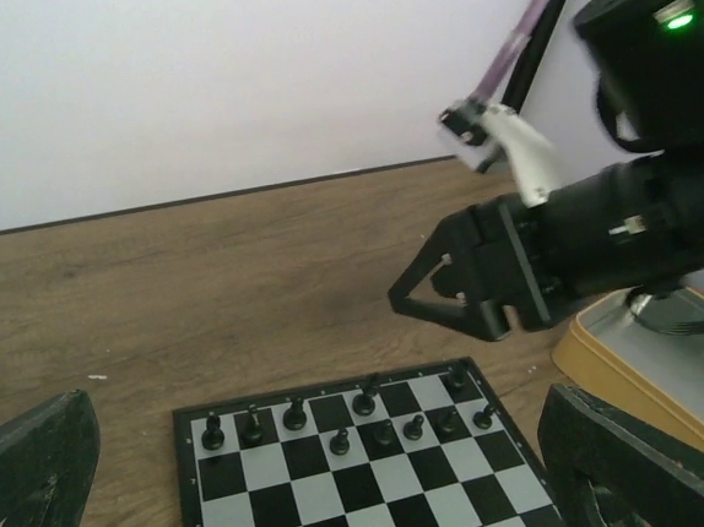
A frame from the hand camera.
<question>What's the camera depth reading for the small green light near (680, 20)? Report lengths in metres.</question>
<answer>0.155 m</answer>
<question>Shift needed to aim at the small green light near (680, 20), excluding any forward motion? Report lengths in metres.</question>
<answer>0.118 m to the right, 0.072 m up</answer>
